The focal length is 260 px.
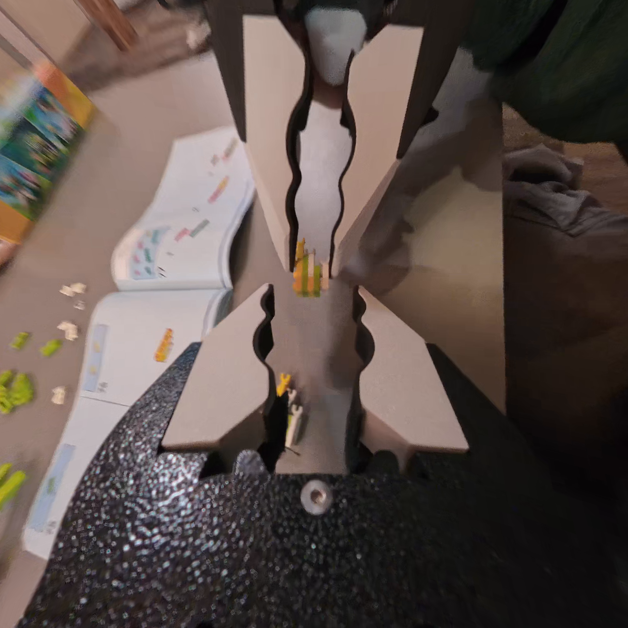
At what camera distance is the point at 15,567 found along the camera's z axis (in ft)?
0.601

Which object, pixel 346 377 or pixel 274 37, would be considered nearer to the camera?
pixel 274 37

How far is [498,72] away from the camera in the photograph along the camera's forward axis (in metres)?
0.177

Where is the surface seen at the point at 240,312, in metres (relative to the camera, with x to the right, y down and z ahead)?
(-0.030, -0.001, 0.109)

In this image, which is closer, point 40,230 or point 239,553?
point 239,553

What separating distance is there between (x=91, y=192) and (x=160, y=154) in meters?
0.111

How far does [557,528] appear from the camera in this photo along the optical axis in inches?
1.94

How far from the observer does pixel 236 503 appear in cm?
4.9

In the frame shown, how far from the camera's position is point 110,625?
0.036 meters

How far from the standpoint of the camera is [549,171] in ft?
0.976

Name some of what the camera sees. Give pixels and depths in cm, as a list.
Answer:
- floor (560, 305): 22.9 cm
- brown wooden leg (112, 24): 233.9 cm
- grey cloth (550, 190): 27.4 cm
- table (452, 217): 16.9 cm

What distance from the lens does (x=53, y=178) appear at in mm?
381

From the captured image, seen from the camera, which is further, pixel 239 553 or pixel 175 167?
pixel 175 167

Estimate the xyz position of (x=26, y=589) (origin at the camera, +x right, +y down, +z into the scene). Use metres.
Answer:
(-0.190, 0.183, 0.175)

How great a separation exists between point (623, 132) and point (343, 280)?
19.6cm

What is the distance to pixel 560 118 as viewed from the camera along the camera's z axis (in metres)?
0.169

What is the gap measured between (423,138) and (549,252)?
15.7cm
